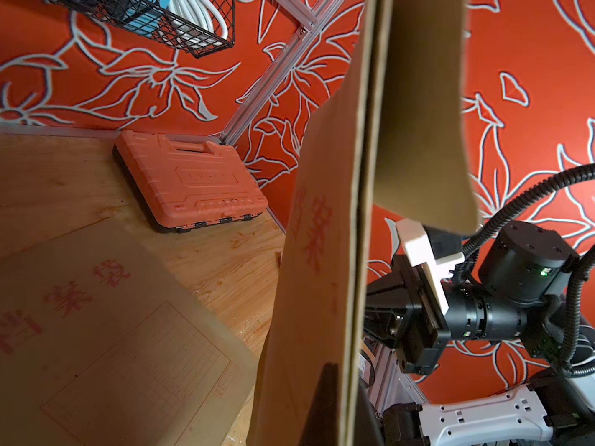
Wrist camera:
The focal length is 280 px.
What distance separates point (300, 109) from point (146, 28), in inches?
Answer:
19.5 inches
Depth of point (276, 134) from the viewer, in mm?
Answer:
841 millimetres
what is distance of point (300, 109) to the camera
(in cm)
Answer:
78.7 centimetres
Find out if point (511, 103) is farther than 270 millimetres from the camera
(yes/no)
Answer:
yes
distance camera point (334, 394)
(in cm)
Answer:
6.8 centimetres
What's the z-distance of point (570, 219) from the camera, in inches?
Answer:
20.8 inches
